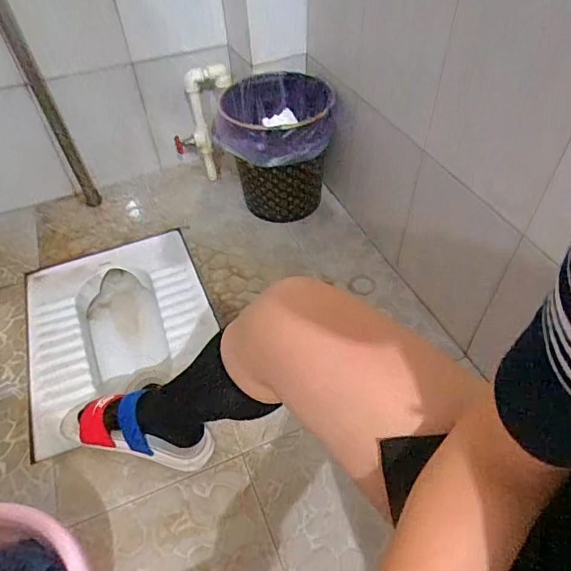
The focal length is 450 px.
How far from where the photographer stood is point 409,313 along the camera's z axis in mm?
917

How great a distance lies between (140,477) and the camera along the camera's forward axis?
73.8 centimetres

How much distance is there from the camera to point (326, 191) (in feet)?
3.441

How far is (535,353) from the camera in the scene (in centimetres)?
31.3

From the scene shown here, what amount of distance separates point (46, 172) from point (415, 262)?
3.166 feet

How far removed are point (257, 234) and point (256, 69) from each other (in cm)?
37.9

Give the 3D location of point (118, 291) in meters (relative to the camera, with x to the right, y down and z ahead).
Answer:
(-0.409, 0.014, 1.095)

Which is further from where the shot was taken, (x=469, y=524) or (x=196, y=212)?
(x=196, y=212)

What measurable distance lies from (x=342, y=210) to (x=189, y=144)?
44.0 centimetres

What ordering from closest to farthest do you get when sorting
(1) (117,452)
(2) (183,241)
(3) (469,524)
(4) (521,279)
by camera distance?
(3) (469,524)
(4) (521,279)
(1) (117,452)
(2) (183,241)

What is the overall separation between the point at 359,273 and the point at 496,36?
0.543 meters

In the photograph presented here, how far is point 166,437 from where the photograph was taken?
2.356 feet

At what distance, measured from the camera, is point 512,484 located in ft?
1.048

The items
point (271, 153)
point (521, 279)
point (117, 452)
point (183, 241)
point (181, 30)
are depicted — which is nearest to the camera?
point (521, 279)

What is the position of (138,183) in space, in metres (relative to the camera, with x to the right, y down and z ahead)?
(-0.409, -0.283, 1.244)

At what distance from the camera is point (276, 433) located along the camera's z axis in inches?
30.35

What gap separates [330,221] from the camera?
3.551ft

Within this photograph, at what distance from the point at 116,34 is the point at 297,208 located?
563 millimetres

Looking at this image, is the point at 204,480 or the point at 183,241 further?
the point at 183,241

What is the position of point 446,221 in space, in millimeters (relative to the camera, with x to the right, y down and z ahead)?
(282, -112, 786)

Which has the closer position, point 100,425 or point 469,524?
point 469,524

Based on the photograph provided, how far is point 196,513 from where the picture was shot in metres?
0.694

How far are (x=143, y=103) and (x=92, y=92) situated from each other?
0.119 metres
